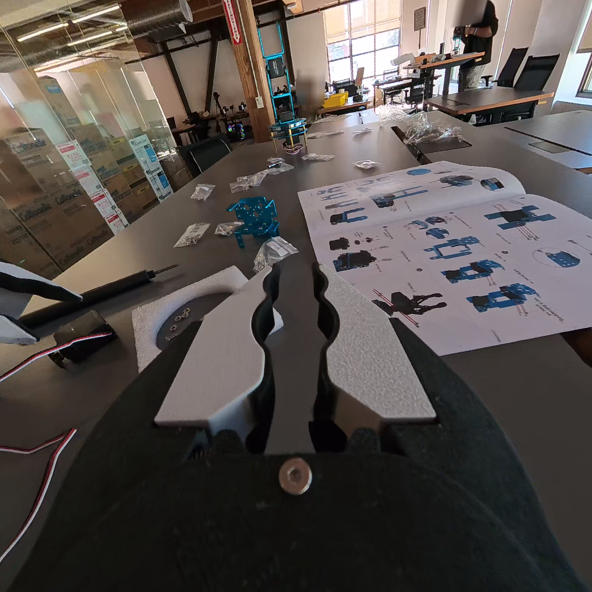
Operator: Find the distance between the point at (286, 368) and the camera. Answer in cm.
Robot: about 20.6 cm
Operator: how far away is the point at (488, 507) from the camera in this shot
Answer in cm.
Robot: about 5.0 cm
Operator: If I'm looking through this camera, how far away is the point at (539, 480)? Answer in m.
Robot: about 0.129 m
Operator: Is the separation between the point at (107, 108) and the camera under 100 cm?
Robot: no
